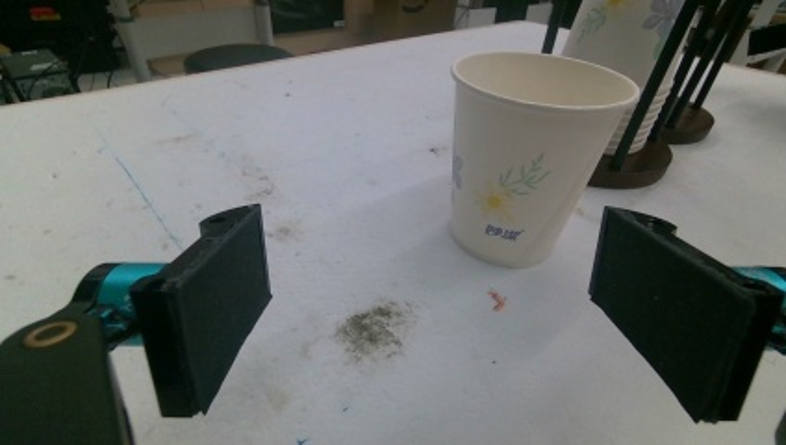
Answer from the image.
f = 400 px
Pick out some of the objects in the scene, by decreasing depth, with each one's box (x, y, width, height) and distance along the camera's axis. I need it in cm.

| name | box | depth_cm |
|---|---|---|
| cardboard box | [148, 54, 39, 24] | 165.3 |
| white paper cup | [562, 0, 120, 87] | 22.4 |
| white paper cup | [450, 52, 190, 215] | 14.3 |

